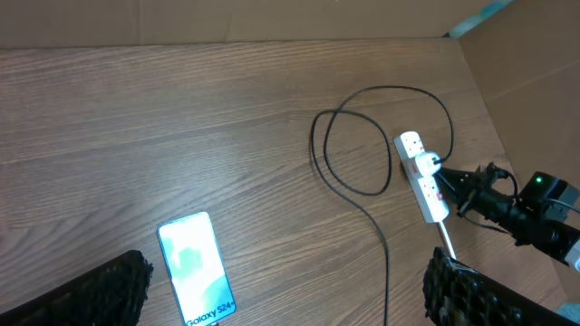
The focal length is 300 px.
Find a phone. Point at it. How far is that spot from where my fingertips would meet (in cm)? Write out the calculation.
Where the fingertips would meet: pixel (288, 267), depth ≈ 9.5 cm
Phone: pixel (204, 295), depth ≈ 43.0 cm
Ahead = object depth - fingertip depth = 43.0 - 9.5 = 33.5 cm
Right of the fingertips ≈ -12.7 cm
Down from the fingertips ≈ 16.1 cm
Distance = √(ahead² + right² + down²) = √(33.5² + (-12.7)² + 16.1²) = 39.3 cm
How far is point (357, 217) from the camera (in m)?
0.589
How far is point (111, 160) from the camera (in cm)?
43.3
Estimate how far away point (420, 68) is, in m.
0.801
